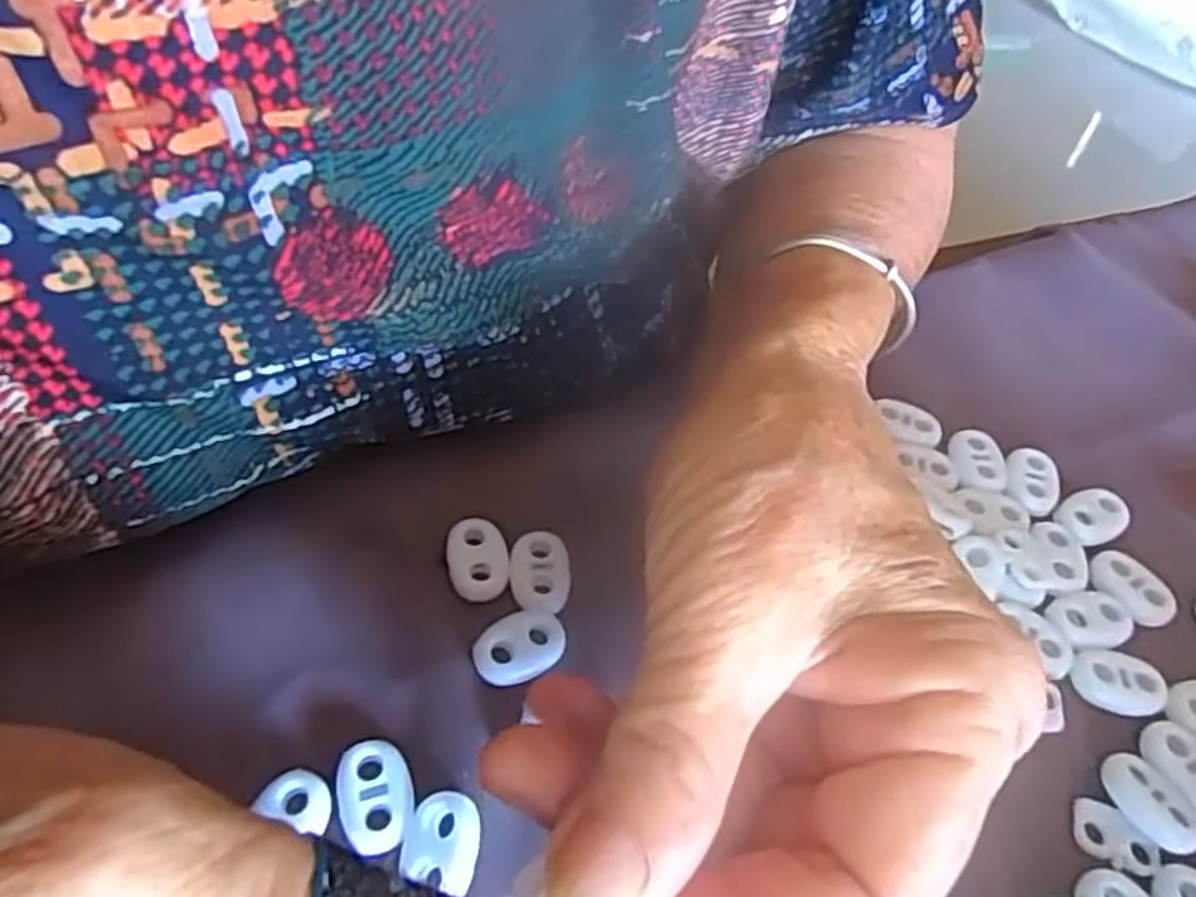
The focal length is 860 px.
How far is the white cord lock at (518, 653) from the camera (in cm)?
20.6
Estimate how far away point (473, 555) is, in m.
0.219
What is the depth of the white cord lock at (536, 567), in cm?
22.0
